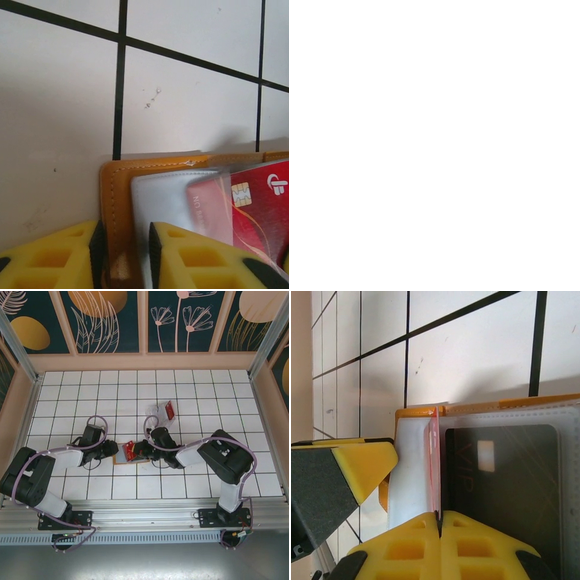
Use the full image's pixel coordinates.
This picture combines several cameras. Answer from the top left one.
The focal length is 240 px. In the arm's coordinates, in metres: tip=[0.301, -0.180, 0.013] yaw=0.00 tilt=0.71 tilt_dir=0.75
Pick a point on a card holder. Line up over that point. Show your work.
Card holder: pixel (112, 192)
Spot straight below the gripper: (126, 232)
Offset right in the image ≈ -0.005 m
Offset up in the image ≈ 0.016 m
Image right, in the arm's axes = (cos(yaw), sin(yaw)) = (cos(0.00), sin(0.00)) = (1.000, 0.000)
Image up, in the arm's axes = (-sin(yaw), cos(yaw)) = (0.000, 1.000)
Move = offset right × image right + offset up × image up = -0.005 × (1.000, 0.000) + 0.016 × (0.000, 1.000) = (-0.005, 0.016) m
Goal = tip + move = (0.301, -0.180) + (-0.005, 0.016) = (0.296, -0.164) m
Distance to move = √((-0.005)² + 0.016²) = 0.017 m
Lined up before moving (within 0.02 m)? 0.017 < 0.02, so yes
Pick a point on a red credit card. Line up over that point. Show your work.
Red credit card: pixel (268, 205)
Spot straight below the gripper: (126, 232)
Offset right in the image ≈ 0.072 m
Offset up in the image ≈ 0.005 m
Image right, in the arm's axes = (cos(yaw), sin(yaw)) = (cos(0.00), sin(0.00)) = (1.000, 0.000)
Image up, in the arm's axes = (-sin(yaw), cos(yaw)) = (0.000, 1.000)
Move = offset right × image right + offset up × image up = 0.072 × (1.000, 0.000) + 0.005 × (0.000, 1.000) = (0.072, 0.005) m
Goal = tip + move = (0.301, -0.180) + (0.072, 0.005) = (0.373, -0.175) m
Distance to move = √(0.072² + 0.005²) = 0.072 m
Lined up before moving (within 0.02 m)? 0.072 ≥ 0.02, so no
